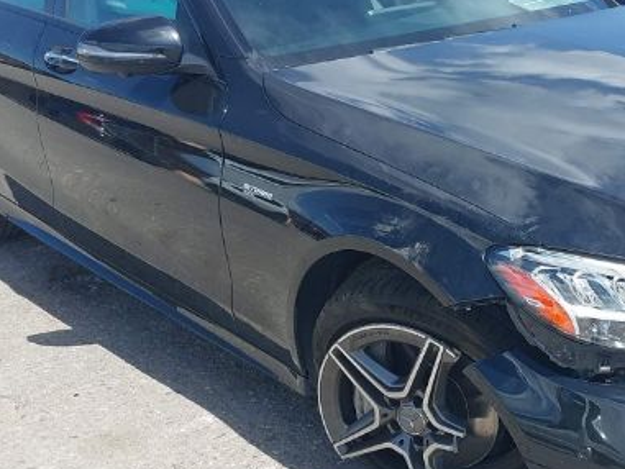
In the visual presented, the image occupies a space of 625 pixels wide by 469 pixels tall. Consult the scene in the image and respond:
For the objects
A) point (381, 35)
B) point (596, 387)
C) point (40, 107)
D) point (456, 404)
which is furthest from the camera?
point (40, 107)

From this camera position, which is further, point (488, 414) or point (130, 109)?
point (130, 109)

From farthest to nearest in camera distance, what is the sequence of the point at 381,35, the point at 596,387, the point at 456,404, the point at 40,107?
the point at 40,107 → the point at 381,35 → the point at 456,404 → the point at 596,387

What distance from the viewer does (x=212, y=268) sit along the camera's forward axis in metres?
3.47

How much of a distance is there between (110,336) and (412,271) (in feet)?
6.61

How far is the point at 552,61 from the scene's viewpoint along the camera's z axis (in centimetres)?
329

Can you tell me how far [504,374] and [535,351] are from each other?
0.09 meters

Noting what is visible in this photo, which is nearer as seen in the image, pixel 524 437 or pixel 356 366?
pixel 524 437

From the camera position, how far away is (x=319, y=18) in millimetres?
3480

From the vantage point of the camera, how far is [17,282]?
198 inches

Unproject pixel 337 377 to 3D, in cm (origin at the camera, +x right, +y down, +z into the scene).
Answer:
(7, 39, 307)

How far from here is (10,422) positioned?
12.5ft

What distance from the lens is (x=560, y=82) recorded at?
3112mm

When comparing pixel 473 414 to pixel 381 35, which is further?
pixel 381 35

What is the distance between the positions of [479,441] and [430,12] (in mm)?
1519

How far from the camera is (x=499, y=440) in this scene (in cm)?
271

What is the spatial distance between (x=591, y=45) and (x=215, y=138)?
1.18m

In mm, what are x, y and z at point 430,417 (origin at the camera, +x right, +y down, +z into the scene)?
(295, 458, 2818)

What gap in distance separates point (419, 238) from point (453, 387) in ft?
1.28

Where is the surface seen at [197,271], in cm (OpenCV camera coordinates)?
(-35, 11, 355)

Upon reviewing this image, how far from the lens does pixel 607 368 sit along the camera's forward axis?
2353 mm

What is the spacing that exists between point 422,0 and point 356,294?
4.02 feet

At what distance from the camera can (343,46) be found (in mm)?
3391
